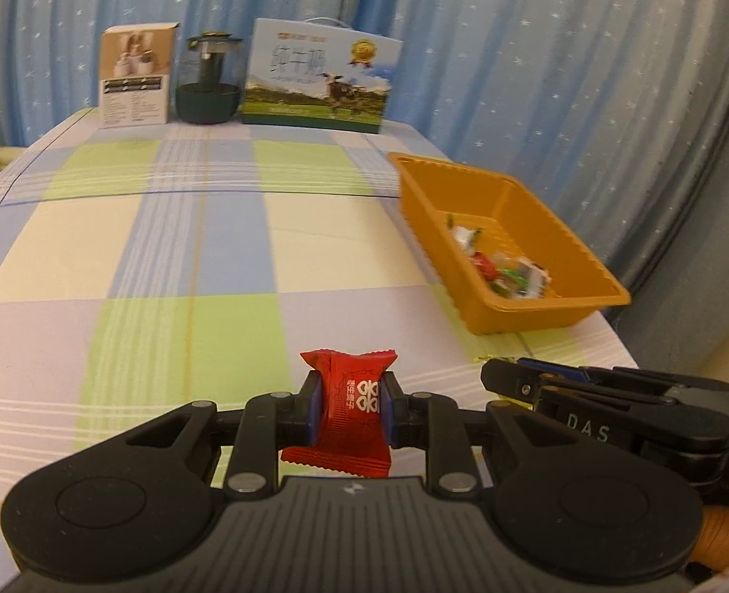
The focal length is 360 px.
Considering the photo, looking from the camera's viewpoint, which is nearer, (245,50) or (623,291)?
(623,291)

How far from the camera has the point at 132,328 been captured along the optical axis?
0.751 feet

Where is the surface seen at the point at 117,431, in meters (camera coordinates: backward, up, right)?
(-0.172, -0.083, -0.151)

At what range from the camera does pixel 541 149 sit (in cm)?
92.3

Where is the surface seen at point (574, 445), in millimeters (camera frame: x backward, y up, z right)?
(-67, -34, 48)

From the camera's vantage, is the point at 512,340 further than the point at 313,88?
No

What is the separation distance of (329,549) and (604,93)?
1189 mm

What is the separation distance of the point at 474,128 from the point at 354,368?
0.907 m

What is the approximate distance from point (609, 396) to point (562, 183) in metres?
1.111

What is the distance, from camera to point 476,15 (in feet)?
2.120

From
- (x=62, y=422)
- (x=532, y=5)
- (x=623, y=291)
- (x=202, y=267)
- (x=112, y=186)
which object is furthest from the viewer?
(x=532, y=5)

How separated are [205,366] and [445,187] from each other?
373 millimetres

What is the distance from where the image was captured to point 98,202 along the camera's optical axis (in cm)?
32.1

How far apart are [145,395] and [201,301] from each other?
9.3cm

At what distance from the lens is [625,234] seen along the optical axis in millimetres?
939

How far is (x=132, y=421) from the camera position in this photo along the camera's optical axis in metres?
0.181

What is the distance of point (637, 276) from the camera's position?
108.5 cm

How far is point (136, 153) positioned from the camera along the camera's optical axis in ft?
1.370

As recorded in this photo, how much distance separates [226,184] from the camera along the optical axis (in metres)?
0.402

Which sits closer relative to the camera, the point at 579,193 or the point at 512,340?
the point at 512,340

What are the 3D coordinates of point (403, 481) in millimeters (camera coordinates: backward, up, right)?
(-62, -35, 8)

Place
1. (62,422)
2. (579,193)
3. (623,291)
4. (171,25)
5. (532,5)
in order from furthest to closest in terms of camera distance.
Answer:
(579,193), (532,5), (171,25), (623,291), (62,422)

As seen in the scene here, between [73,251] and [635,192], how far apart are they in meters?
1.313
